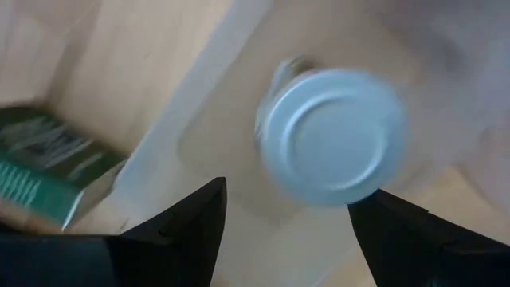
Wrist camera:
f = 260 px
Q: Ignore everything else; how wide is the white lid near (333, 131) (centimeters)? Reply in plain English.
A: The white lid near (333, 131) is approximately 4.4 cm in width.
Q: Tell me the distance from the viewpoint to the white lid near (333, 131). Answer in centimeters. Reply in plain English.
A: Seen from the camera, the white lid near (333, 131) lies at a depth of 7.8 cm.
